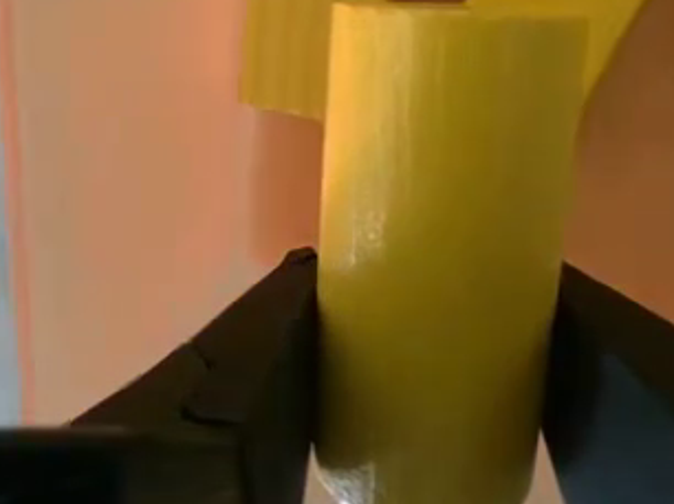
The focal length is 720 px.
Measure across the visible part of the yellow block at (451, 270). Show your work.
Actual span ≈ 2.7 cm
Endpoints: (320, 261), (555, 278)
Span in the image = √((555 - 320)² + (278 - 261)²) = 236 px
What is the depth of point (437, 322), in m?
0.08
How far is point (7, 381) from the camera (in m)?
0.20
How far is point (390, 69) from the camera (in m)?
0.08
